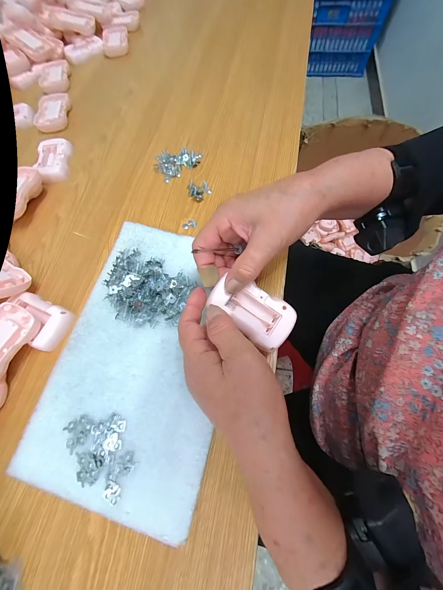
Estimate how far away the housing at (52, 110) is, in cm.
43.4
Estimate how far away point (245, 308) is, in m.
0.227
